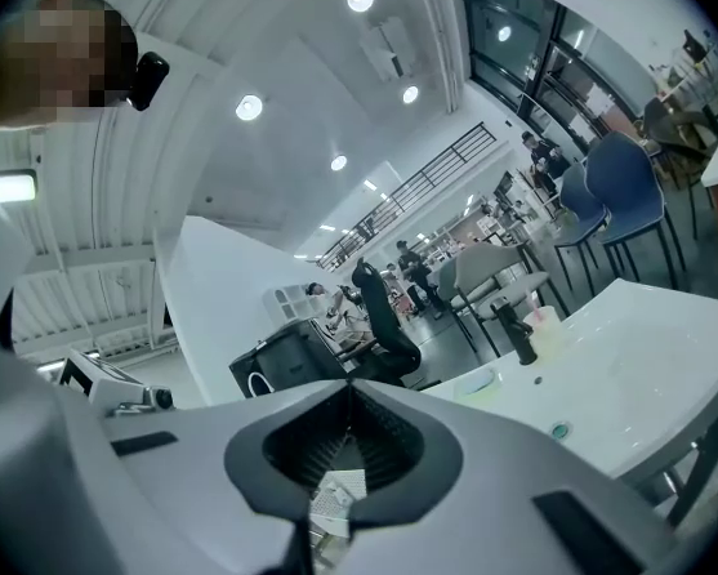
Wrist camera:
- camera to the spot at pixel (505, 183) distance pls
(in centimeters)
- Maybe 502.5 cm.
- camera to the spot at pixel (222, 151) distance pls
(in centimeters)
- Maybe 352.0 cm.
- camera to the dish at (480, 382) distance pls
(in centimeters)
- Maybe 42.1 cm.
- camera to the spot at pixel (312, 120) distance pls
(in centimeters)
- Maybe 403.2 cm.
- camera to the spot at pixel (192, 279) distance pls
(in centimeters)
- Maybe 141.3 cm.
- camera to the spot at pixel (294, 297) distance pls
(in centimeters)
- Maybe 323.0 cm.
